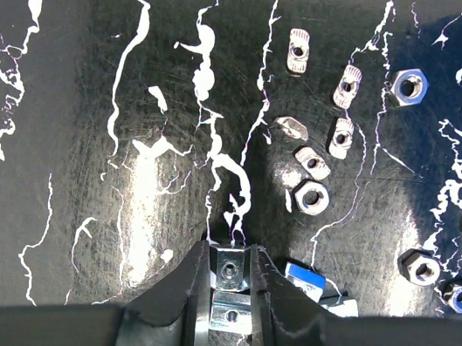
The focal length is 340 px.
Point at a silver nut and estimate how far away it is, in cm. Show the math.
Pixel: (410, 84)
Edges: (390, 87), (427, 87)
Apparent span = 427 − 390 = 37 px
Actual span ≈ 1.4 cm
Distance = focal length × actual span ÷ apparent span = 340 × 1.4 ÷ 37 = 12.9 cm
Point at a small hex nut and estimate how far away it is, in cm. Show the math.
Pixel: (422, 269)
Edges: (413, 283), (427, 255)
Apparent span = √((427 − 413)² + (283 − 255)²) = 31 px
Actual span ≈ 1.4 cm
Distance = focal length × actual span ÷ apparent span = 340 × 1.4 ÷ 31 = 15.4 cm
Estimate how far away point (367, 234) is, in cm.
15.0
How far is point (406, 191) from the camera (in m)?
0.146
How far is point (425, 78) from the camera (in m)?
0.136
